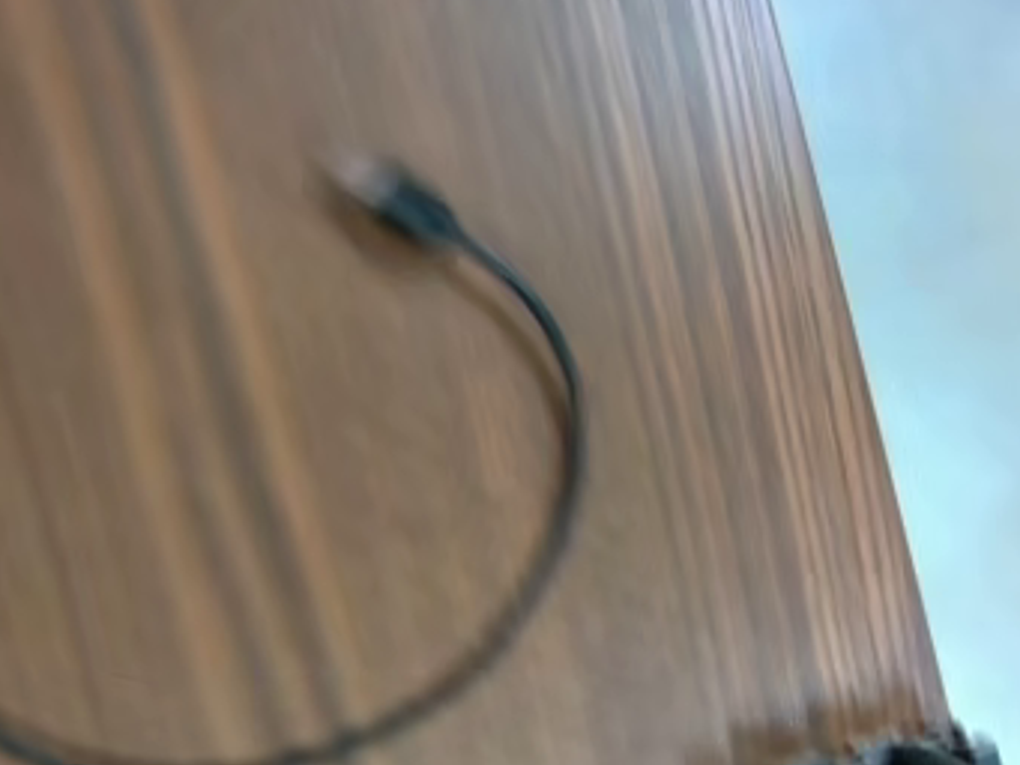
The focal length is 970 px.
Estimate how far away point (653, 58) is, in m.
0.233
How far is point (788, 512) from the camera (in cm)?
23.8
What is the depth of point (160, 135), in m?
0.230
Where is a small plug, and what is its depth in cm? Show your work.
Position in the image: (375, 183)
Endpoints: (342, 159), (455, 241)
Span in pixels = √((455 − 342)² + (241 − 159)²) = 140 px
Actual span ≈ 3.4 cm
Distance = focal length × actual span / span in pixels = 970 × 3.4 / 140 = 23.6 cm
